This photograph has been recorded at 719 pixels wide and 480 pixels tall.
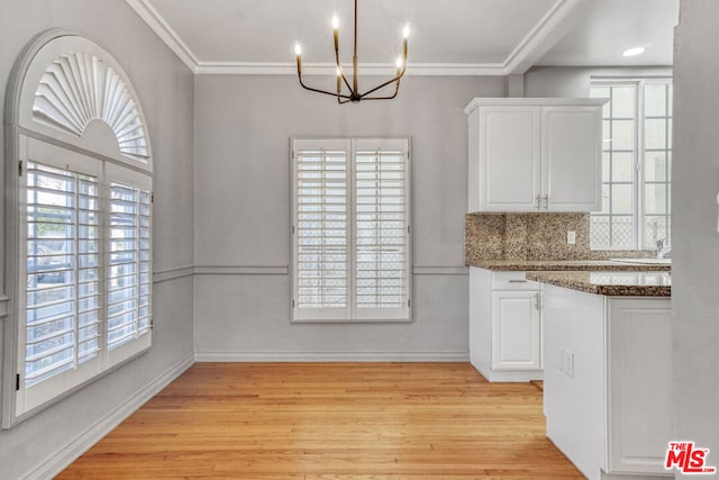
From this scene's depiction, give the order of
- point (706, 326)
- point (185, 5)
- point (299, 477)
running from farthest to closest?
point (185, 5), point (299, 477), point (706, 326)

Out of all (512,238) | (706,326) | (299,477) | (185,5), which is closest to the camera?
(706,326)

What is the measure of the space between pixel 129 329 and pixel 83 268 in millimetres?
735

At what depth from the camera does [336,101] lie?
14.4 feet

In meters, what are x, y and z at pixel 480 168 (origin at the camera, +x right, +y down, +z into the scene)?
(1.04, -0.62, 4.08)

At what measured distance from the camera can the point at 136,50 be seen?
3.24 m

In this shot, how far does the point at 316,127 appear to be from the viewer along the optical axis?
4.40m

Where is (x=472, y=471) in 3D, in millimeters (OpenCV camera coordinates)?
(559, 1145, 2344)

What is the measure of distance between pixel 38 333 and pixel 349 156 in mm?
2848

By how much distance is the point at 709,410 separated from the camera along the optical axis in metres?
0.92

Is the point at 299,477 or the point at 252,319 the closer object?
the point at 299,477

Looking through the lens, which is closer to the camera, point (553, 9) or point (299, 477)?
point (299, 477)

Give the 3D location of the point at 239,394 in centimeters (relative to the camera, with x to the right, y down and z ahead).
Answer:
(-88, 114, 350)

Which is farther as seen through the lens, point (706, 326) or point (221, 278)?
point (221, 278)

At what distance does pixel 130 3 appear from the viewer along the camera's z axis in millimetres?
3154

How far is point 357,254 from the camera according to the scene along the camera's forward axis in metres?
4.33

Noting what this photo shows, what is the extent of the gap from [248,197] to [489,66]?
2539mm

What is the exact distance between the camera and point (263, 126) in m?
4.40

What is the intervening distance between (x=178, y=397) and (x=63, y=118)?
2.06 meters

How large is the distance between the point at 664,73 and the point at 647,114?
386mm

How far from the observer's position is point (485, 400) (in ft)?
11.0

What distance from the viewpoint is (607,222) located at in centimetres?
446

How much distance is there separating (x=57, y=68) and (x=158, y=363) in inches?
86.4
